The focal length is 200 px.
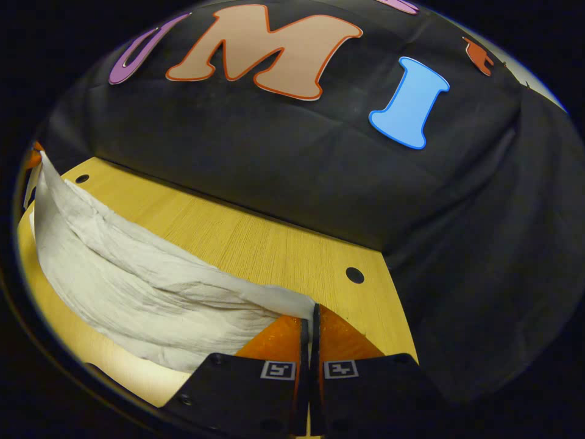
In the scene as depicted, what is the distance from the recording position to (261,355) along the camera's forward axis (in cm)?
7.0

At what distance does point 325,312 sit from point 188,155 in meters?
0.455

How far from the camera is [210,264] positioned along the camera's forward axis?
337 mm

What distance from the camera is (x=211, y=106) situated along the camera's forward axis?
12.59 inches

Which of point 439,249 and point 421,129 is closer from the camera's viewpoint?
point 421,129

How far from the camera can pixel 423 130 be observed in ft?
1.164

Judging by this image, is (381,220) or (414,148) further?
(381,220)

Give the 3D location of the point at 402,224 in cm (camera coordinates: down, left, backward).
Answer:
(1.4, -33.1, -52.4)

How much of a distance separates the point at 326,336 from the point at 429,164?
0.523 metres

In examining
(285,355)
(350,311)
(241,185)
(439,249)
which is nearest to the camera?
(285,355)

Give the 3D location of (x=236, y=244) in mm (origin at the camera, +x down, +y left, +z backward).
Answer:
(61, 121, -409)

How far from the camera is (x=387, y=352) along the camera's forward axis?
0.268 metres

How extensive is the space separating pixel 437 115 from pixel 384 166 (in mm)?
236

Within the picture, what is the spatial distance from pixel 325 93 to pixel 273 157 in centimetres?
19.4

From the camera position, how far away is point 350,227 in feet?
1.735

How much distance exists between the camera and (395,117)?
342mm

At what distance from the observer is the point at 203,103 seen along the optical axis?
31.2 cm

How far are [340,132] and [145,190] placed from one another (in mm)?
517

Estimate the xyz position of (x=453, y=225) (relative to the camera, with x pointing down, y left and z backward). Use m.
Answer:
(0.022, -0.581, -0.535)

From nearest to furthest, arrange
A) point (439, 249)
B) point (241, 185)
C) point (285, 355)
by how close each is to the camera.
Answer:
1. point (285, 355)
2. point (241, 185)
3. point (439, 249)

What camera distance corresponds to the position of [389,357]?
0.056m

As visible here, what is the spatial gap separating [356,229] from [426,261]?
1.273ft

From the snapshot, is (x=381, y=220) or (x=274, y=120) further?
(x=381, y=220)
